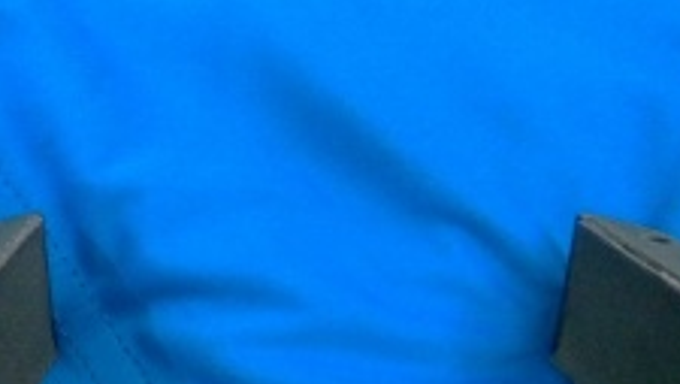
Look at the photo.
| the stitched hem located at (107, 367) observed depth (centimeters) | 9.7 |
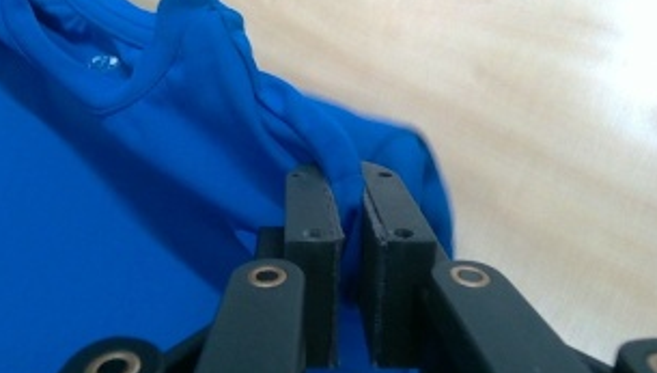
| the blue T-shirt located at (57, 208) observed depth (centimeters) | 19.2 |
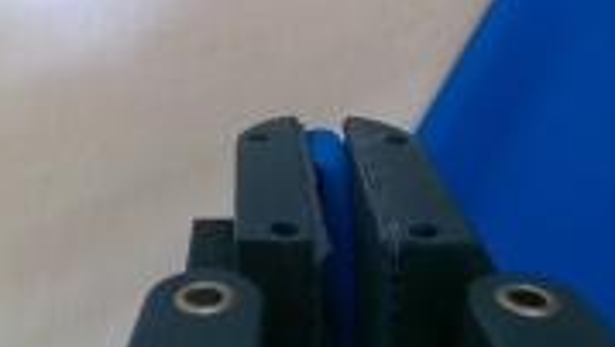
| the spot at pixel (204, 49) observed depth (centimeters) | 18.7 |
